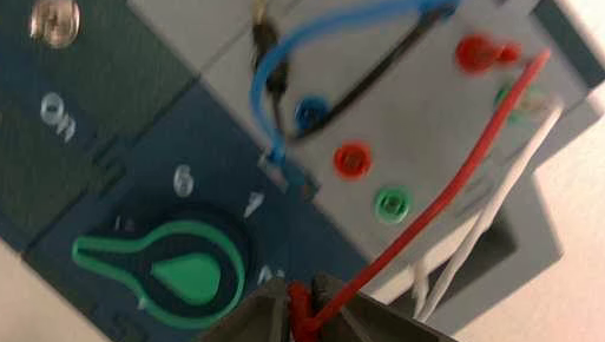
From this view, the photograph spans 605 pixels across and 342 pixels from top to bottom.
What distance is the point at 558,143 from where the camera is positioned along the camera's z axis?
191mm

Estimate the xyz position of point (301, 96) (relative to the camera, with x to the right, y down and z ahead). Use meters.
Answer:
(-0.001, -0.027, 0.187)

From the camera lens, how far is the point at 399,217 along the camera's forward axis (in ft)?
0.64

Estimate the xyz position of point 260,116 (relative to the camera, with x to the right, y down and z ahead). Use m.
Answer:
(-0.016, -0.020, 0.184)

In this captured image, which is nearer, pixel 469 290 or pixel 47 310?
pixel 469 290

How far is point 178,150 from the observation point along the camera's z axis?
0.19 m

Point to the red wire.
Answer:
[451, 192]

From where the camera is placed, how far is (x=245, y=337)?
0.300 ft

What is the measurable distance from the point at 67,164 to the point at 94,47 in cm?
4.7

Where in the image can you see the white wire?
(494, 208)

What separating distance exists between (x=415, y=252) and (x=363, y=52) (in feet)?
0.26

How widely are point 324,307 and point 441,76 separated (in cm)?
10.7

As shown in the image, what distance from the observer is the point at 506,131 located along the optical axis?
0.622ft

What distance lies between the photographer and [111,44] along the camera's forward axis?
0.18m

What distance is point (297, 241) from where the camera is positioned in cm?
20.0

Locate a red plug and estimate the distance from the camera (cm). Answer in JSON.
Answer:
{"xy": [486, 53], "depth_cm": 18.0}

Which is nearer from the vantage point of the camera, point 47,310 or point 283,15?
point 283,15

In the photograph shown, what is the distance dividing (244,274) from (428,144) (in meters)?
0.08

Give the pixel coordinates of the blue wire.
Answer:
(367, 17)

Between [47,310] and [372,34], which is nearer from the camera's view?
[372,34]

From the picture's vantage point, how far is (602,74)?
0.608 ft
